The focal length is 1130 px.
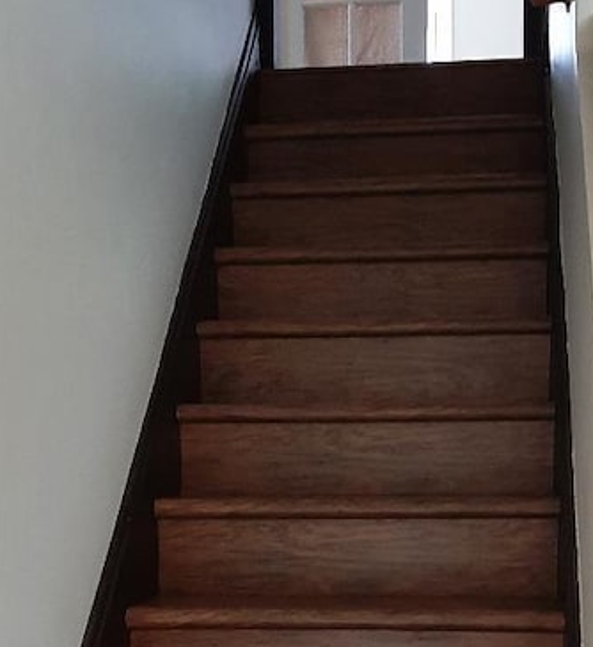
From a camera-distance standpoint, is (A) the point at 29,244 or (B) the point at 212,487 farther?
(B) the point at 212,487

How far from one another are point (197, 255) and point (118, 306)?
569 mm

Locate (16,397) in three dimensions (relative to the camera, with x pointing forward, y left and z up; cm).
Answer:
(165, 40, -11)

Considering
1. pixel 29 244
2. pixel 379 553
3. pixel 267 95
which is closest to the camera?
pixel 29 244

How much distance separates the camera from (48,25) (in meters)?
1.83

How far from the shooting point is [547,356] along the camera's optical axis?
2438mm

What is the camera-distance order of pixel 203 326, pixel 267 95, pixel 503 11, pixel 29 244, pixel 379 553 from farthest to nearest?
pixel 503 11, pixel 267 95, pixel 203 326, pixel 379 553, pixel 29 244

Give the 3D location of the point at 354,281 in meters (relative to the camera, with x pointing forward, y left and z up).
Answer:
(2.70, -0.14, 0.10)

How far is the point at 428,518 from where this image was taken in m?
2.13

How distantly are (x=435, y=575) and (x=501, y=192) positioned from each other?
110 cm

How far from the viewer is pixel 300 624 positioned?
197cm

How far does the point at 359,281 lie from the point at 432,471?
0.58m

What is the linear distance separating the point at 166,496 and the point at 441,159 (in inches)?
51.1

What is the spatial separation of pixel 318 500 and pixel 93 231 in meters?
0.65

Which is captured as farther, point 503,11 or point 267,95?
point 503,11

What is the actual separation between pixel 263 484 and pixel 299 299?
56 centimetres

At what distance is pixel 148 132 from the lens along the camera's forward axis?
241 cm

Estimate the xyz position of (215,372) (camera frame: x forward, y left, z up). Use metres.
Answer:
(2.59, 0.18, -0.11)

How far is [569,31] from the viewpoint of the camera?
7.37 feet

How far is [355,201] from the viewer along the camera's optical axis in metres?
2.92

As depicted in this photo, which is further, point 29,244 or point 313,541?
point 313,541

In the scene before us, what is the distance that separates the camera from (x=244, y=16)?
3.53m

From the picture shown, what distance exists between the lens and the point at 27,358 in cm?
170
